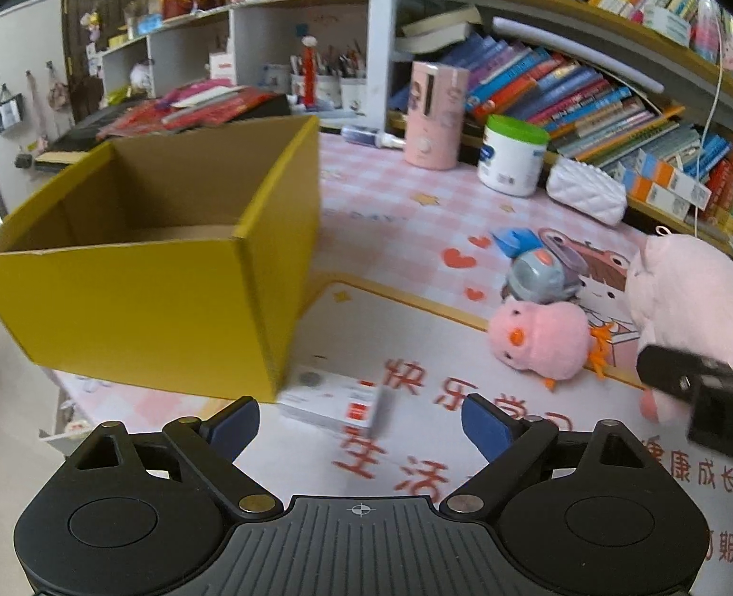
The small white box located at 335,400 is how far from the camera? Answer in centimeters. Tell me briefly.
Depth: 19.5 centimeters.
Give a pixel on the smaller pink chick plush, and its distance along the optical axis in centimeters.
542,340, 20.7 centimeters
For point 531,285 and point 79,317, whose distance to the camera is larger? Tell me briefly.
Probably point 531,285.
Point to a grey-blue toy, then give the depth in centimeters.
537,271, 22.7 centimeters
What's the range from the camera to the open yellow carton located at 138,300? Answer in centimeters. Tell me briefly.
The camera is 14.8 centimeters from the open yellow carton located at 138,300.
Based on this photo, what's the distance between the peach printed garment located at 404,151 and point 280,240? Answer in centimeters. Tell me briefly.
I can't tell, because I don't see any peach printed garment.
